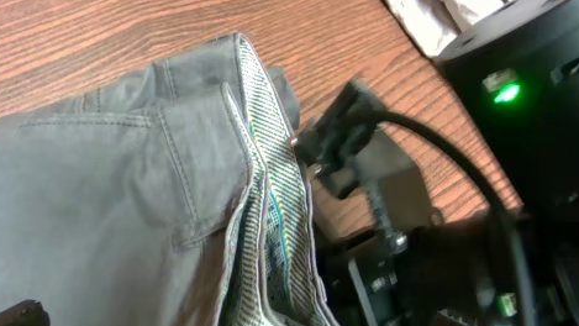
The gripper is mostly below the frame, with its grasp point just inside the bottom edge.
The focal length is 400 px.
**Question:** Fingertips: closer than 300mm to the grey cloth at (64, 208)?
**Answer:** Yep

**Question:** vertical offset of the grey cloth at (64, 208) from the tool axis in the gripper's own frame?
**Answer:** 48mm down

